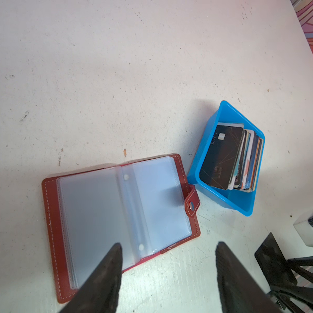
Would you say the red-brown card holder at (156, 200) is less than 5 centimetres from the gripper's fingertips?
no
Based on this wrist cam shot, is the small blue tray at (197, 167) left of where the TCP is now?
no
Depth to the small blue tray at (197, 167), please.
20.9 centimetres
